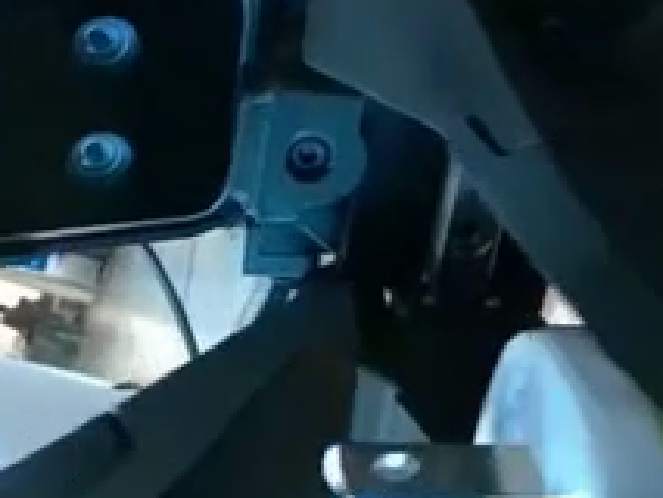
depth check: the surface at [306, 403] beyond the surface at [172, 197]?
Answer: nope
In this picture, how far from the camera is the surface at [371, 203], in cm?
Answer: about 15.6 cm
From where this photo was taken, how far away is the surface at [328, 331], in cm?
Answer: about 9.2 cm
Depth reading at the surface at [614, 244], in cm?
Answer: about 8.5 cm
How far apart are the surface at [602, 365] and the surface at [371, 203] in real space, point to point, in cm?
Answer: about 7.7 cm
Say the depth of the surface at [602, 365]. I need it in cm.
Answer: about 8.3 cm
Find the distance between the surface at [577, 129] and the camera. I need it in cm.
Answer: about 9.6 cm
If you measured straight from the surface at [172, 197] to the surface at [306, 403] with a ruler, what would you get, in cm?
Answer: about 8.3 cm
